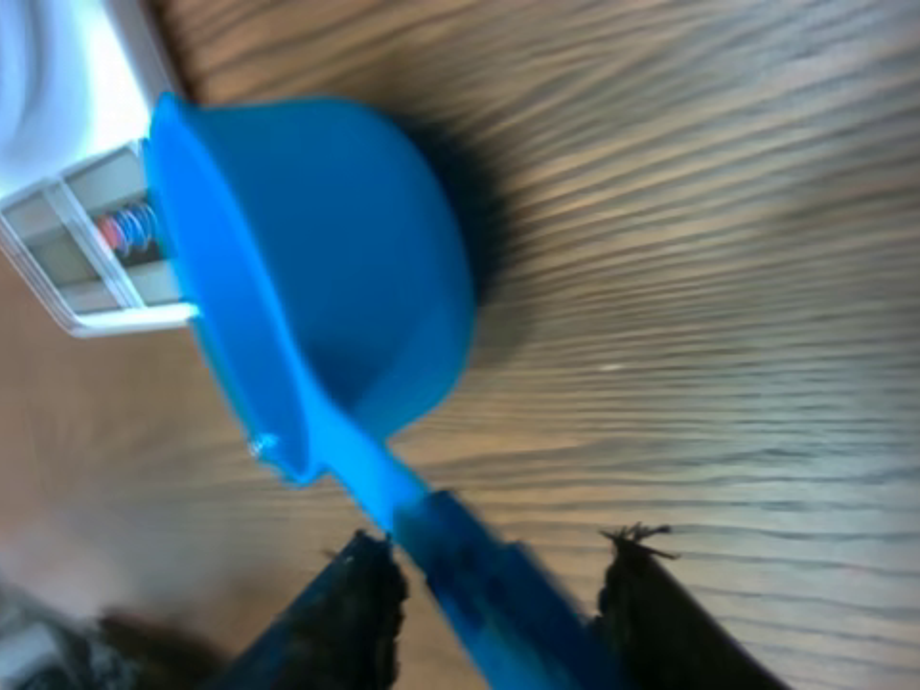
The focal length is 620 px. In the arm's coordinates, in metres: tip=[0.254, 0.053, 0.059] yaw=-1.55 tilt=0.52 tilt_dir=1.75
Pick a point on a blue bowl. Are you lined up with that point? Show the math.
Blue bowl: pixel (309, 232)
Going straight down, the gripper lands at: (661, 360)
Offset right in the picture ≈ -0.053 m
Offset up in the picture ≈ 0.039 m
Picture right, in the arm's axes = (cos(yaw), sin(yaw)) = (cos(-1.55), sin(-1.55)) = (0.021, -1.000)
Picture up, in the arm's axes = (-sin(yaw), cos(yaw)) = (1.000, 0.021)
Move = offset right × picture right + offset up × picture up = -0.053 × (0.021, -1.000) + 0.039 × (1.000, 0.021) = (0.038, 0.054) m
Goal = tip + move = (0.254, 0.053) + (0.038, 0.054) = (0.292, 0.107) m
Distance to move = √(0.038² + 0.054²) = 0.066 m
Lined up (within 0.02 m)? 0.066 ≥ 0.02, so no
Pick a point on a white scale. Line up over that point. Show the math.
White scale: pixel (48, 161)
Going straight down, the gripper lands at: (661, 360)
Offset right in the picture ≈ -0.226 m
Offset up in the picture ≈ 0.025 m
Picture right, in the arm's axes = (cos(yaw), sin(yaw)) = (cos(-1.55), sin(-1.55)) = (0.021, -1.000)
Picture up, in the arm's axes = (-sin(yaw), cos(yaw)) = (1.000, 0.021)
Move = offset right × picture right + offset up × picture up = -0.226 × (0.021, -1.000) + 0.025 × (1.000, 0.021) = (0.020, 0.227) m
Goal = tip + move = (0.254, 0.053) + (0.020, 0.227) = (0.274, 0.280) m
Distance to move = √(0.020² + 0.227²) = 0.228 m
Lined up to begin with (within 0.02 m)? 0.228 ≥ 0.02, so no
